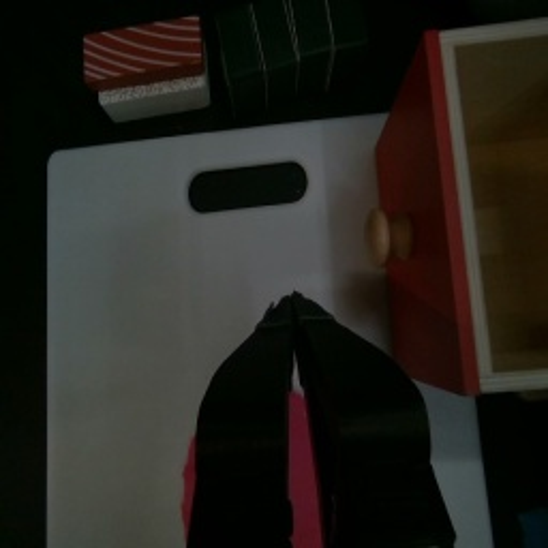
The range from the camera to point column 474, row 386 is 13cm.
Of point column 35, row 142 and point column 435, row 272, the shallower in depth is point column 435, row 272.
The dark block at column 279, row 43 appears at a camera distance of 22cm.
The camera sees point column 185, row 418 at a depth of 22cm.
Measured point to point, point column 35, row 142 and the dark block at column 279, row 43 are 19cm apart.
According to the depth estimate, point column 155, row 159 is 24cm from the camera.
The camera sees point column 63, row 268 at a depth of 23cm.
